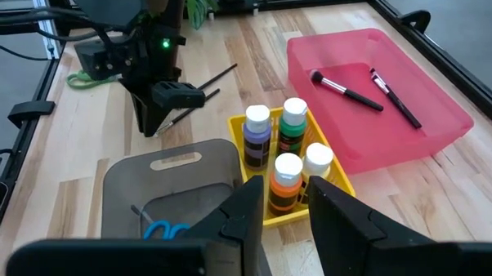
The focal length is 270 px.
Which of the white cap @ column 288, row 164 and the red tray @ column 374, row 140 is closer to the fingertips?
Answer: The answer is the white cap.
Is the green paint bottle to your left, gripper-wise? Reply YES or NO.
Answer: NO
The green paint bottle — depth?
Answer: The camera is 31.3 centimeters from the green paint bottle.
